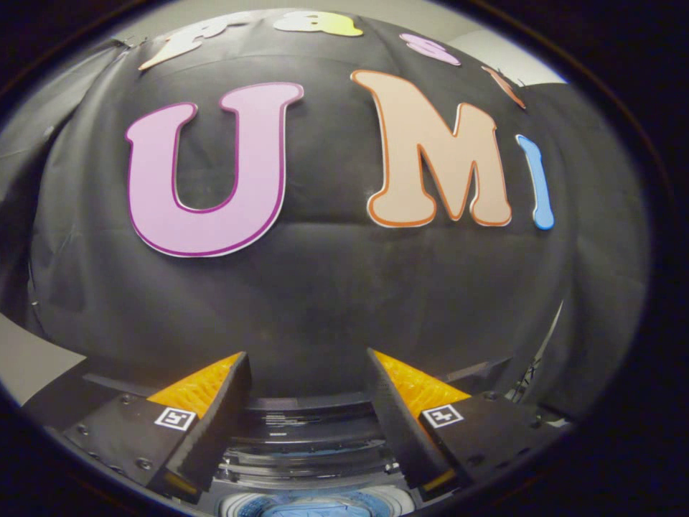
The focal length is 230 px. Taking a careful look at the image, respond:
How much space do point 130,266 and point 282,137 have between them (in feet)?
1.102

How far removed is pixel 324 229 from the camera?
31.9 centimetres

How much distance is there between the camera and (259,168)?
11.21 inches

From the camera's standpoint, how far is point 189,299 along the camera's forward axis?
0.976 ft

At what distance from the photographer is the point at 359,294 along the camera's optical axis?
13.64 inches

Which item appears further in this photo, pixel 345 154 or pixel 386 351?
pixel 386 351

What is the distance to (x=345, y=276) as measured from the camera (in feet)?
1.106

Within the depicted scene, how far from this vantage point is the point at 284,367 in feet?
1.135

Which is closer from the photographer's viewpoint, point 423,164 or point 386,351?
point 423,164

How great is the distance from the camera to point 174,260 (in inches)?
11.18

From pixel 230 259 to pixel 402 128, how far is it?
343mm

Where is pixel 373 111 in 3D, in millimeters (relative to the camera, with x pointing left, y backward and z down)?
(-56, -301, -266)

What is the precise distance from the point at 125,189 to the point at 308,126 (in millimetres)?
324

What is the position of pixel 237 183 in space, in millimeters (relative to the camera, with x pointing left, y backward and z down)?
(143, -284, -121)

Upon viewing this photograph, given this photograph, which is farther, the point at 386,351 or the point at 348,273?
the point at 386,351

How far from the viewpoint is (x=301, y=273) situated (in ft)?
1.063

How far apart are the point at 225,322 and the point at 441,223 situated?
0.384 meters

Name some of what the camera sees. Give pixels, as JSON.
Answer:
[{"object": "washing machine", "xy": [306, 438]}]
